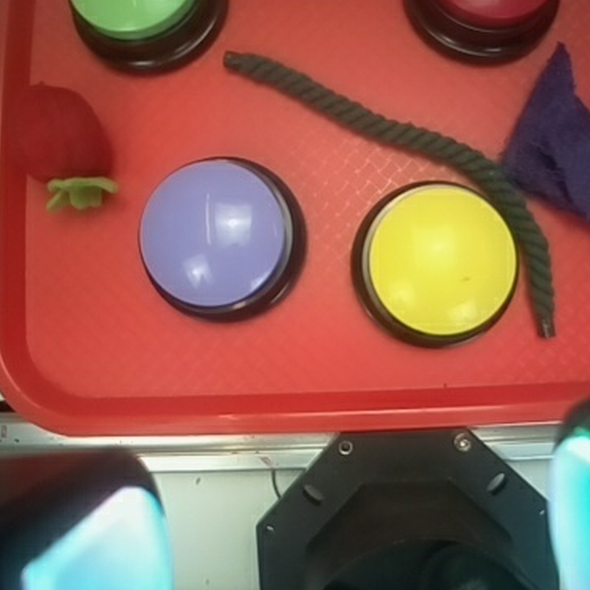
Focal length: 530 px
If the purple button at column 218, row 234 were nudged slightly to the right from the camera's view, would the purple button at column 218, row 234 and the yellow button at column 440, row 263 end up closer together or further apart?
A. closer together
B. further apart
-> A
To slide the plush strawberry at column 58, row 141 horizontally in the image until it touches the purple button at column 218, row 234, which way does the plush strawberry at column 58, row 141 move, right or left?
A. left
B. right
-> B
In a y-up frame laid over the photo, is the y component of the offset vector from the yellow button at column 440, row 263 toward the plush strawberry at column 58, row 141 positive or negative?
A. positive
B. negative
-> A
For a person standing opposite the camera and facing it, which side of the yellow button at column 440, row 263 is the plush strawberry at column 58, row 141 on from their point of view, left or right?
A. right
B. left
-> A
